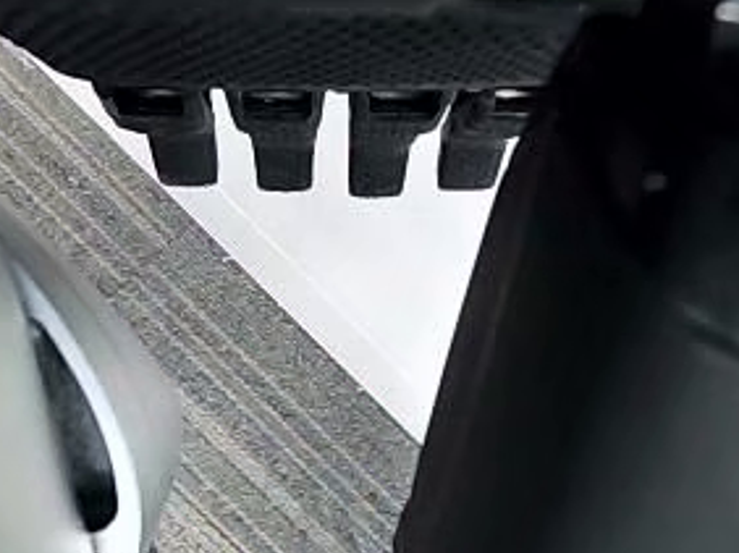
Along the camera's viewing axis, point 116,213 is 0.57 m out.
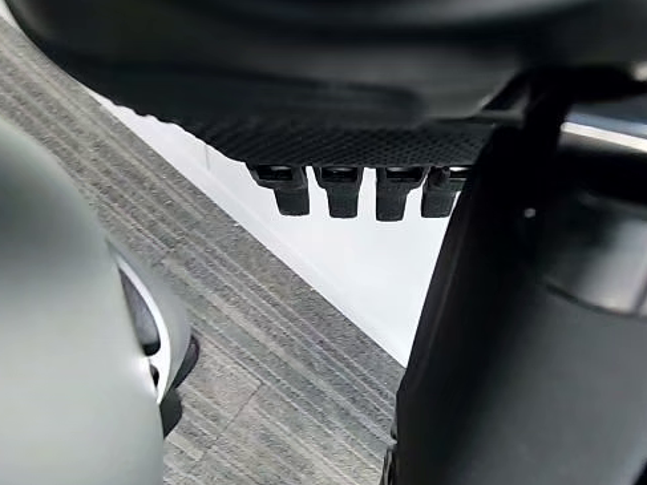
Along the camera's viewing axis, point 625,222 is 0.04 m out.
